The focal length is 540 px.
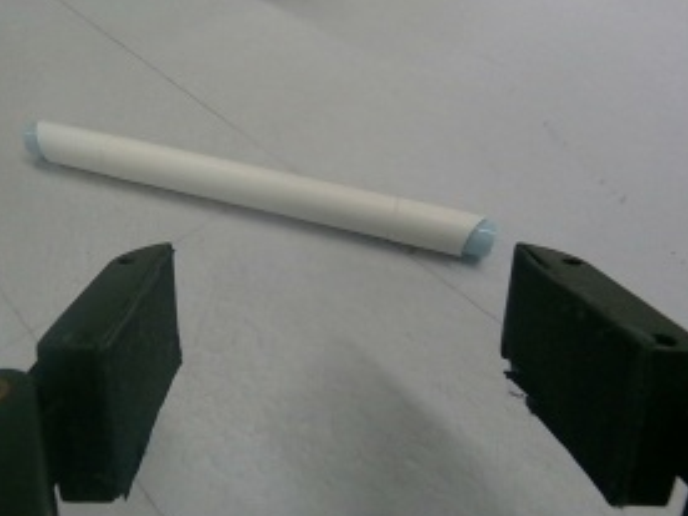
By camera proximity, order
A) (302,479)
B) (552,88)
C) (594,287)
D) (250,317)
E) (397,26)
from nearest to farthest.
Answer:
(594,287) → (302,479) → (250,317) → (552,88) → (397,26)

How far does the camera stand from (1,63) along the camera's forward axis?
0.203 meters

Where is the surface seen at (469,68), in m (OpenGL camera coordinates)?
(0.051, 0.078, -0.228)

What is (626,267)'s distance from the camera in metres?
0.167

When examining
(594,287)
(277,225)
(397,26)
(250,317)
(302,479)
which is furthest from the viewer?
(397,26)

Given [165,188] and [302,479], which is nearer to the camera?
[302,479]

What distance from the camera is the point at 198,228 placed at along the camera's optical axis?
0.523 feet

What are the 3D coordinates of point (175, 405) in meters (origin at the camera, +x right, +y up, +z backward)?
(-0.040, -0.035, -0.125)

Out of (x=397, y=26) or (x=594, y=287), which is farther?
(x=397, y=26)

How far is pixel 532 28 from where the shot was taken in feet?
0.829

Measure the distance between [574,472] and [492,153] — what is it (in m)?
0.109

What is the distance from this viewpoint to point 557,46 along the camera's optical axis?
245 millimetres

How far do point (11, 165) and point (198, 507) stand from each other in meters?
0.128

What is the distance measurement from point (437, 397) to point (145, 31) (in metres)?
0.194

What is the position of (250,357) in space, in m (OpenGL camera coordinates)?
(-0.024, -0.025, -0.135)

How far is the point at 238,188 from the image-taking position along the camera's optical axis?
0.526ft

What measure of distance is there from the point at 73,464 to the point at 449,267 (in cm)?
11.6

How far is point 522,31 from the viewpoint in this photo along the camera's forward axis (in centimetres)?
25.1

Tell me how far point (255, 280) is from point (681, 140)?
16.7 cm

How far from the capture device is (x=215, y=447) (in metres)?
0.121

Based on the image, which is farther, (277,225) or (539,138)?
(539,138)

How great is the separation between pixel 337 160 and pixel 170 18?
0.381 feet

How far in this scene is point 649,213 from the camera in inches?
7.23
